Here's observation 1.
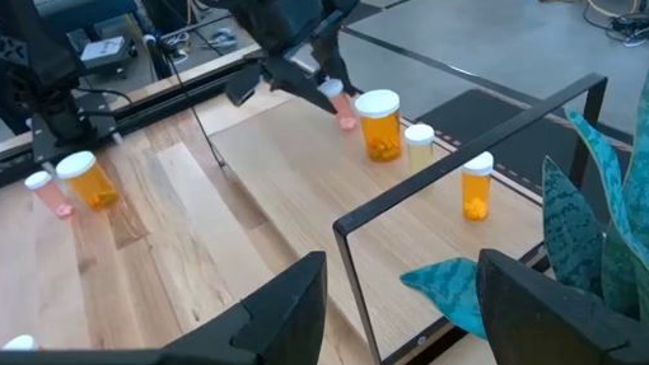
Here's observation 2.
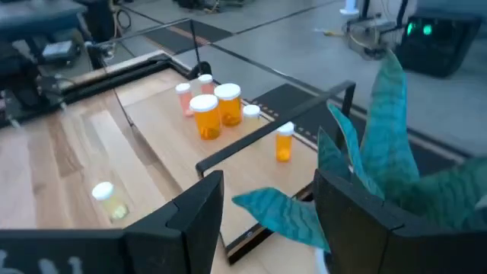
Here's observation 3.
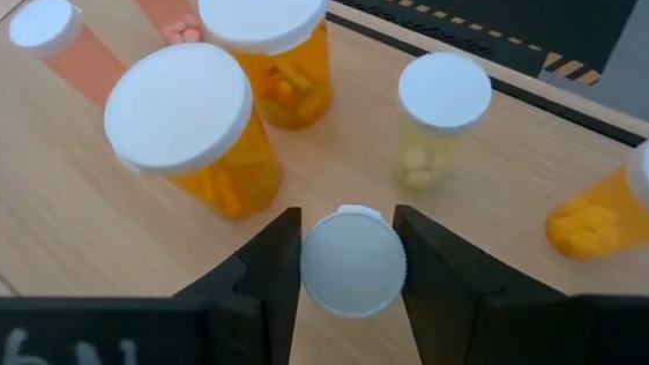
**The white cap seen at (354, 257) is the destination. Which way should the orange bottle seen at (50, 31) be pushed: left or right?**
right

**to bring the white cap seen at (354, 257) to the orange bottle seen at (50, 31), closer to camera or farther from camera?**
farther

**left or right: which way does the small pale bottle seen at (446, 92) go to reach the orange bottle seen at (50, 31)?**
left

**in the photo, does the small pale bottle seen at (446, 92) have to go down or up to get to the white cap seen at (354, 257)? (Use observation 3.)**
down

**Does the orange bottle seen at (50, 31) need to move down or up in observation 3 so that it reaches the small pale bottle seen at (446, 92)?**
down

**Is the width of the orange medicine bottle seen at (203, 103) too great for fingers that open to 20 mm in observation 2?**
Yep

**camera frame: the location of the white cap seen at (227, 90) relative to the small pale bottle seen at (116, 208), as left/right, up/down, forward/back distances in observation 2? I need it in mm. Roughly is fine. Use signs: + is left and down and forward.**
(-163, -185, +50)

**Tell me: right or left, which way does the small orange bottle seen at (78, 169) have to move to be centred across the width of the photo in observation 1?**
right

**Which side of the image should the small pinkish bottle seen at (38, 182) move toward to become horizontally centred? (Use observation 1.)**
right

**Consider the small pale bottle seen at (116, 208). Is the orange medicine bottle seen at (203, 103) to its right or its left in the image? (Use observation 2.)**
right

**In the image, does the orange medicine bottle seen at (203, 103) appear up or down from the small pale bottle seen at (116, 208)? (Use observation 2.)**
up

